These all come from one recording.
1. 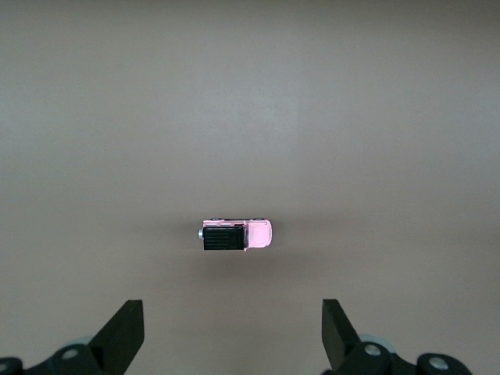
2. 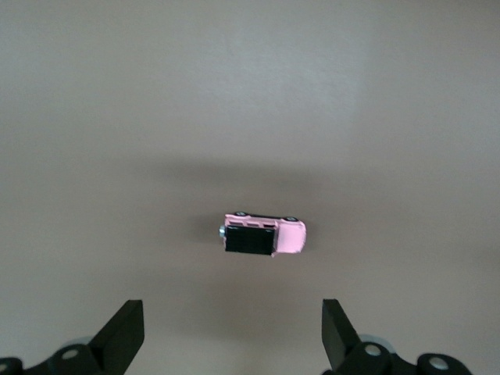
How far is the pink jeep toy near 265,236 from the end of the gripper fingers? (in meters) 0.275 metres
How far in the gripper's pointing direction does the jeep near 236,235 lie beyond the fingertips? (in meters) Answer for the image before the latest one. 0.358 metres
